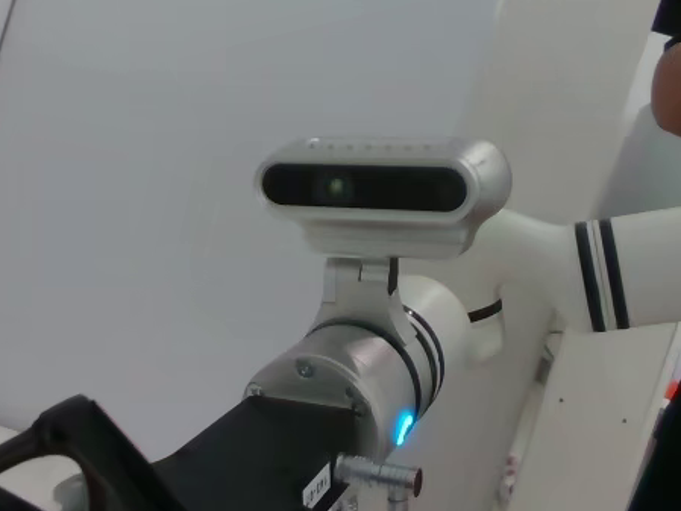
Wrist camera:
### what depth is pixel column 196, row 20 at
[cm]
about 76.0 cm

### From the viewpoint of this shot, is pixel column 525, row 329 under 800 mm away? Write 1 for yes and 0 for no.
0

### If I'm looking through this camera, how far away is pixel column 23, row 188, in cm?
about 77.8 cm

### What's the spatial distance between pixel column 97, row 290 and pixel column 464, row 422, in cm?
about 115.6 cm

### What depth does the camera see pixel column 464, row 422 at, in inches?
about 70.8 in

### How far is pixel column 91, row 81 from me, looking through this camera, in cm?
about 77.1 cm

